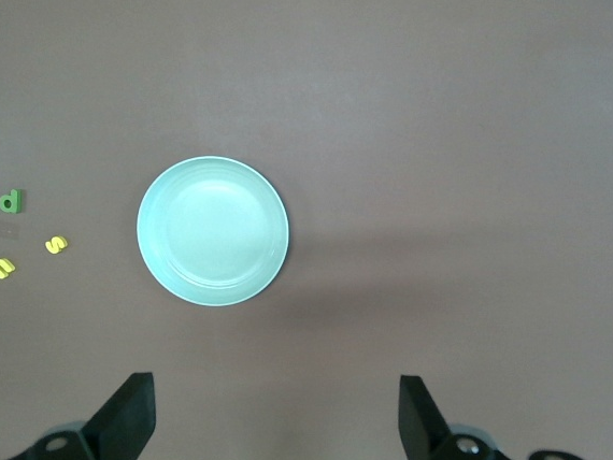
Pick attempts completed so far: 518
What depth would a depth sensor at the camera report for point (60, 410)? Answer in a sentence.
From the look of it, point (60, 410) is 61.6 cm from the camera.

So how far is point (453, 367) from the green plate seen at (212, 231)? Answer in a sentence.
The straight-line distance between point (453, 367) and the green plate seen at (212, 231) is 38.8 cm.

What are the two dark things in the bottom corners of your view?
They look like the fingers of my gripper.

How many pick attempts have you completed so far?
518 pick attempts

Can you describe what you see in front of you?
I'm looking at a plain greyish surface with a round, pale turquoise plate on it. A few small green and yellow letter-shaped pieces lie near the left edge. Two dark gripper fingers show at the bottom of the view.

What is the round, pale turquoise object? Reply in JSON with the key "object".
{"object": "plate"}

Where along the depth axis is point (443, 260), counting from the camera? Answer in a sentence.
Along the camera's viewing axis, point (443, 260) is 56.6 cm out.

